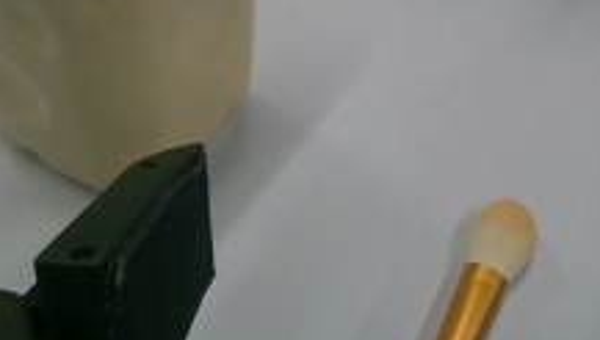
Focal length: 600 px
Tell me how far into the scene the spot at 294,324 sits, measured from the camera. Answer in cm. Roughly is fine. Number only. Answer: 20
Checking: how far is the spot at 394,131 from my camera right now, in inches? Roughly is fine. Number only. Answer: 10
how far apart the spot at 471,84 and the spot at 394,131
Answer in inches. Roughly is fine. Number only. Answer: 2
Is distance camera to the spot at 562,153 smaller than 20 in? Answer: Yes.
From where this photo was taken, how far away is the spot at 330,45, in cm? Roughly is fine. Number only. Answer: 29
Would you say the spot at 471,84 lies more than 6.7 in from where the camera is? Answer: Yes.
